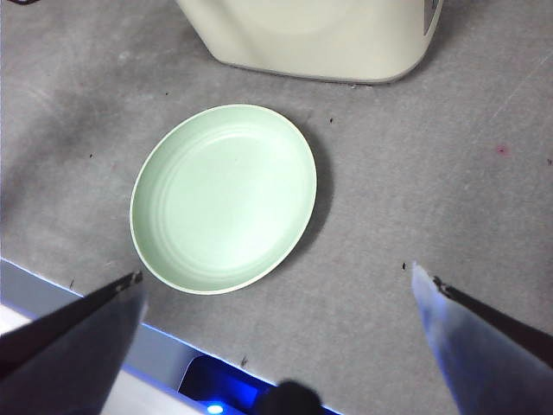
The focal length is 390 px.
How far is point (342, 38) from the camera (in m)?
0.335
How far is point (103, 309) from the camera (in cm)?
10.1
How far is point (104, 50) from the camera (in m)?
0.543
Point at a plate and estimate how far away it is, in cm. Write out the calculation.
Position in the image: (223, 198)
Edges: (161, 280), (283, 118)
Size in pixels = √((283 − 161)² + (280 − 118)²) = 203 px
Physical size ≈ 19.6 cm
Depth = focal length × physical size ÷ size in pixels = 390 × 19.6 ÷ 203 = 37.7 cm
